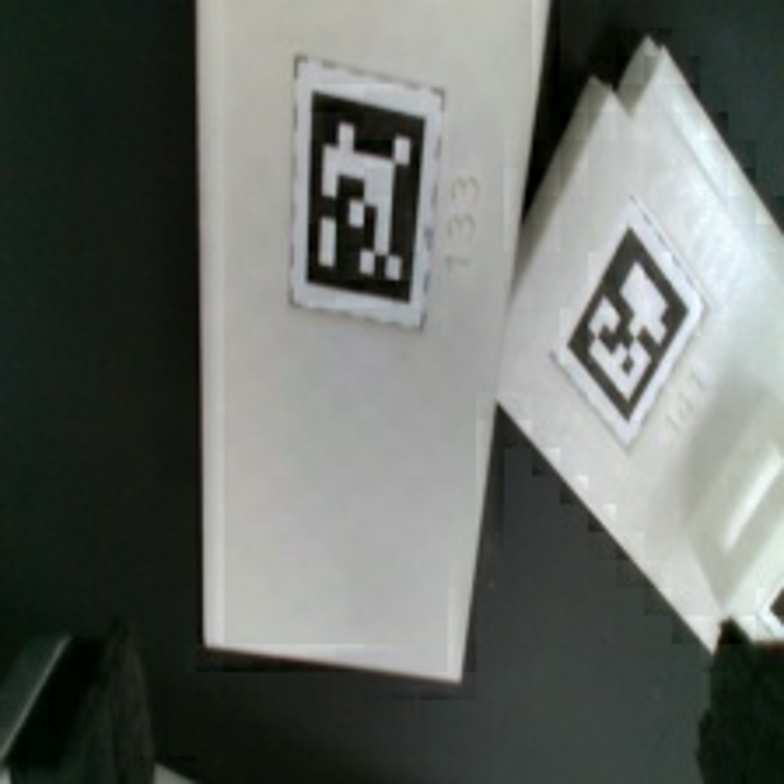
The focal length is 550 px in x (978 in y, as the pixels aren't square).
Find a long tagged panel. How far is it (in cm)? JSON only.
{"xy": [351, 334], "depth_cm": 10.6}
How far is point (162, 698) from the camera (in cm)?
16.5
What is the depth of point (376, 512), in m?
0.12
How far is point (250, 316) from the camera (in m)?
0.10
